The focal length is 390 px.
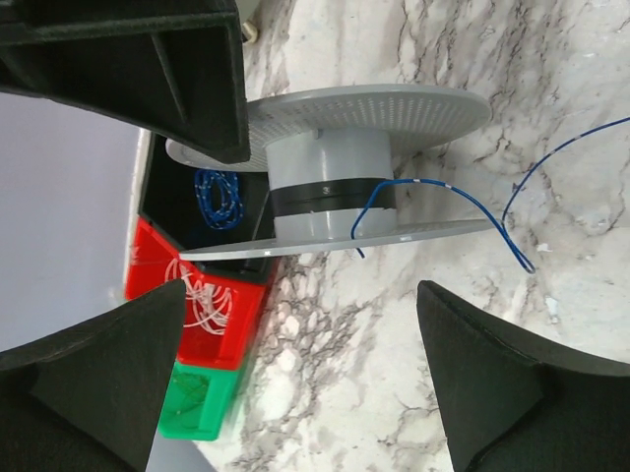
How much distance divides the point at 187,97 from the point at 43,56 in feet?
0.143

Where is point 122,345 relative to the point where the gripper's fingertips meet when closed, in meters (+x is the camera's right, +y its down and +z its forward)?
(-0.044, 0.009, -0.049)

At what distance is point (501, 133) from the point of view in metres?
0.281

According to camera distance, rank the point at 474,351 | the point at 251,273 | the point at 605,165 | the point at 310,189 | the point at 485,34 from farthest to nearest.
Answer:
the point at 251,273 > the point at 485,34 > the point at 605,165 > the point at 310,189 > the point at 474,351

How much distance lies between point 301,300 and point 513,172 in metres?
0.242

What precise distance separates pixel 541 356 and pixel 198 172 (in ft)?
1.522

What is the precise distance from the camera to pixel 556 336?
0.892ft

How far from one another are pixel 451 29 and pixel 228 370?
41.1 centimetres

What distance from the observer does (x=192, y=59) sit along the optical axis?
12.9 cm

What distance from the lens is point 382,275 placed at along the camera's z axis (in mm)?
355

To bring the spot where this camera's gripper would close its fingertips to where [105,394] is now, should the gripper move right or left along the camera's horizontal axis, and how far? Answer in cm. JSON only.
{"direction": "left", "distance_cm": 4.5}

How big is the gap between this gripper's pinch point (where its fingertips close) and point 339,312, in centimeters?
24.8

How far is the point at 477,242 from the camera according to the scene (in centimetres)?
29.9

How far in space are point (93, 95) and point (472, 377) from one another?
14.4 centimetres

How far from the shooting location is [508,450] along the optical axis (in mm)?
79

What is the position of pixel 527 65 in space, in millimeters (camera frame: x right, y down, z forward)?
(146, -123, 266)

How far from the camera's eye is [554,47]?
255 mm

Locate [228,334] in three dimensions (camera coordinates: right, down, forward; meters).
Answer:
(-0.101, 0.106, 0.433)

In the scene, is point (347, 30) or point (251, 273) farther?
point (251, 273)

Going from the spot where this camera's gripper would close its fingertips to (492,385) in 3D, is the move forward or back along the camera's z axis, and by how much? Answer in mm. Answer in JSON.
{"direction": "back", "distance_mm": 63}

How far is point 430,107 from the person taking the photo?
192 mm

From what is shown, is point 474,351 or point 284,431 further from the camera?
point 284,431

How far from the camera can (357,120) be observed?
0.198 m

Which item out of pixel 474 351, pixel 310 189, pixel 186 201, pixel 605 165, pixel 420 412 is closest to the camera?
pixel 474 351

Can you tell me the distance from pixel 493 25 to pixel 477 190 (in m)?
0.119

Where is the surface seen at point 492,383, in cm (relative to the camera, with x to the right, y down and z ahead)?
(3.9, 3.2, 8.6)

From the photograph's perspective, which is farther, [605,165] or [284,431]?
[284,431]
